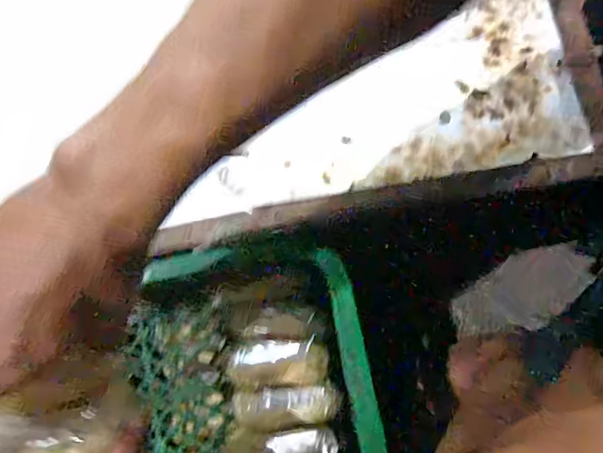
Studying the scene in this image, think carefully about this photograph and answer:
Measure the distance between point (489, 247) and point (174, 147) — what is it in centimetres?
28.2

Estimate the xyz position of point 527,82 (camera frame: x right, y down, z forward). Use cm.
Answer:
(19.0, -12.1, 40.1)

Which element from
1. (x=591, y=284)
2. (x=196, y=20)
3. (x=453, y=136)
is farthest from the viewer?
(x=453, y=136)

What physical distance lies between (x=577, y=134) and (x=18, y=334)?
40.0cm

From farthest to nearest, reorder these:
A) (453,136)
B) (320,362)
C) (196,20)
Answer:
(320,362)
(453,136)
(196,20)

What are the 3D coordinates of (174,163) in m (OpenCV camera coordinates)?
(-0.051, -0.026, 0.205)

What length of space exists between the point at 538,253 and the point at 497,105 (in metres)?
0.12

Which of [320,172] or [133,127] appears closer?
[133,127]

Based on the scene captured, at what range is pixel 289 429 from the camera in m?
0.44

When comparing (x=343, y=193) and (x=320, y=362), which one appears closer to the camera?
(x=343, y=193)

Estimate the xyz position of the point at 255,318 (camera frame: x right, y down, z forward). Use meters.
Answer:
(-0.039, 0.080, 0.446)

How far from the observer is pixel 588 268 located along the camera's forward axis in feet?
1.21

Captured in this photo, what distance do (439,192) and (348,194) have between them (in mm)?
74

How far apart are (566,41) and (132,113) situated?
368mm

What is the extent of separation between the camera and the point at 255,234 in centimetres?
40.1

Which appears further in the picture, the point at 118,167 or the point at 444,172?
the point at 444,172

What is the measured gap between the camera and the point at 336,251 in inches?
16.14

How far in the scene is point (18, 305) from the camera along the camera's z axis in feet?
0.73

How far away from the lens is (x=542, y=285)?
378 mm

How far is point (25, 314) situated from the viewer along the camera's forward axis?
22.0cm

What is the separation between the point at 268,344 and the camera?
0.45 m

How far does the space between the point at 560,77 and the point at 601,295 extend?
179 millimetres

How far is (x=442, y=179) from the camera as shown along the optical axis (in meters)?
0.40
